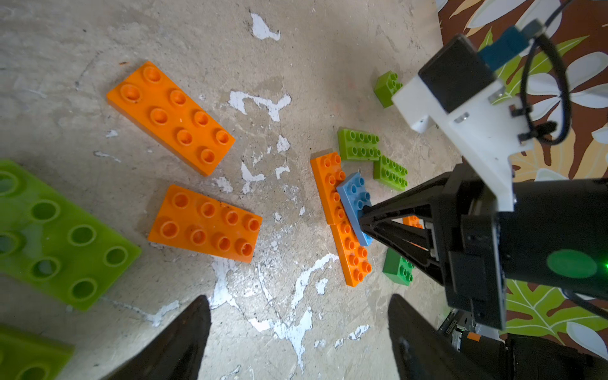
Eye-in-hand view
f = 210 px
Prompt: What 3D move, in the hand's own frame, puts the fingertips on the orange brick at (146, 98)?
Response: left: 8.7 centimetres, up: 7.6 centimetres, forward: 6.7 centimetres

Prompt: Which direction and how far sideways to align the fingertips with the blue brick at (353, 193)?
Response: right: 5.1 centimetres

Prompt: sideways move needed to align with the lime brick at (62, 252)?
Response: left: 10.5 centimetres

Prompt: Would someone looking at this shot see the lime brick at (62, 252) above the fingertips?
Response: yes

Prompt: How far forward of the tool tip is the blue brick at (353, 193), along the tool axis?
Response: 12.1 centimetres

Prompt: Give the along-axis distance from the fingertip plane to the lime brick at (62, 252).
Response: 0.9 centimetres

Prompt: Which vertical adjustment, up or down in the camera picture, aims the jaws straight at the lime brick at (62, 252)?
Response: up

